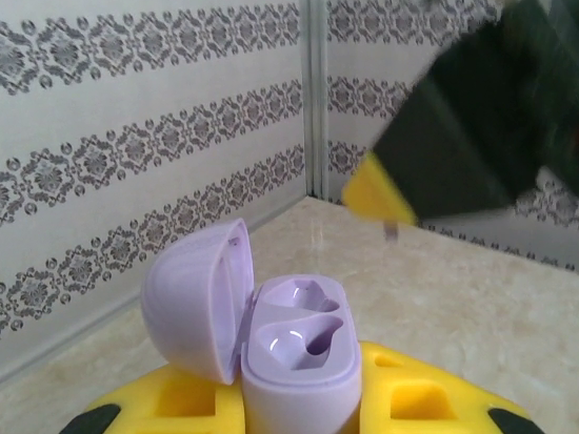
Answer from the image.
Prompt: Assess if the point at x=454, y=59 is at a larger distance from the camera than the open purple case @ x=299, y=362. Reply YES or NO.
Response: YES.

